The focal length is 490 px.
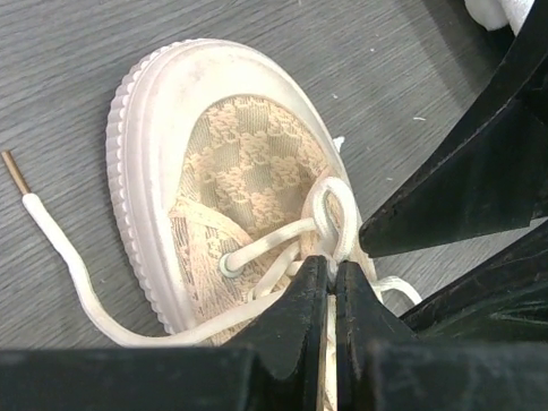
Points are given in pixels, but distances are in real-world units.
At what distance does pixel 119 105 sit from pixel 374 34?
16.7 cm

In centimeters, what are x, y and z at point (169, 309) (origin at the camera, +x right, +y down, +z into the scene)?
(-3.7, 3.8, 18.2)

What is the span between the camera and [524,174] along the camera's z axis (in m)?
0.155

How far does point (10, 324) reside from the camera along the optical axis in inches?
7.51

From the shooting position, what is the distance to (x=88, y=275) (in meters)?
0.203

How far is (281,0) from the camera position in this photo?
267 mm

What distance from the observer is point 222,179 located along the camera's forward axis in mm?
195

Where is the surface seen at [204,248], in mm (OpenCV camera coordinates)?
(-24, 15, 175)

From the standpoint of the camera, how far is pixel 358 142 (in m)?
0.272

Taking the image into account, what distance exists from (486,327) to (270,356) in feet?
0.249

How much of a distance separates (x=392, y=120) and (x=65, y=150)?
0.174 metres

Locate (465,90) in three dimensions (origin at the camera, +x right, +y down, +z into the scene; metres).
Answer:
(0.130, -0.079, 0.319)

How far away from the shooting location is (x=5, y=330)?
0.190 meters

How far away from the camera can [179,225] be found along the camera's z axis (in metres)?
0.175

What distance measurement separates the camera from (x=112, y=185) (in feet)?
0.646

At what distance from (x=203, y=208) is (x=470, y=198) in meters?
0.093

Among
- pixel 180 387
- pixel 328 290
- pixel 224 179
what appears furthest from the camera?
pixel 224 179

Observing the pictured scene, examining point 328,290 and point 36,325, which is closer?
point 328,290

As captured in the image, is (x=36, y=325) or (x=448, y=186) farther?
(x=36, y=325)

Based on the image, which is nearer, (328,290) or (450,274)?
(328,290)

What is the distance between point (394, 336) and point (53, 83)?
0.184 metres

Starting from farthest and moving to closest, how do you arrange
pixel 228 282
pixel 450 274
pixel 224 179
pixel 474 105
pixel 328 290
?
pixel 450 274
pixel 224 179
pixel 228 282
pixel 474 105
pixel 328 290

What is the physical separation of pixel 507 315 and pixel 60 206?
169mm
